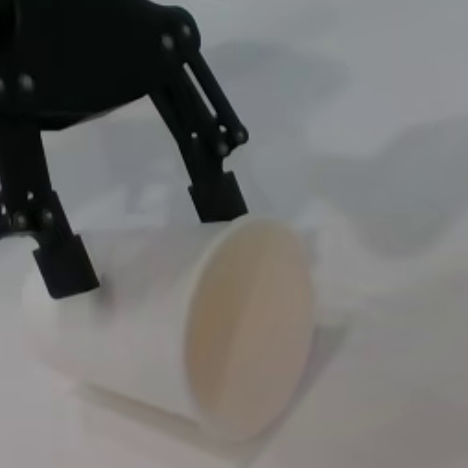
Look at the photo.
How wide do my fingers need to spread to hold the cup located at (194, 328), in meters?
Answer:
About 0.060 meters
How long is the cup located at (194, 328) physically, in meters?
Answer:
About 0.097 meters
